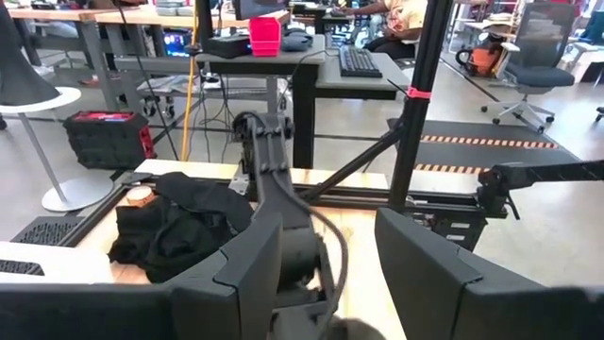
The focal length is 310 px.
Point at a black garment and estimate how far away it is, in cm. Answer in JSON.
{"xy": [175, 230], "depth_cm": 58.6}
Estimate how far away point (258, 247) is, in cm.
7.5
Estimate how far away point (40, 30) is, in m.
2.62
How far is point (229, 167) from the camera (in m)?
0.93
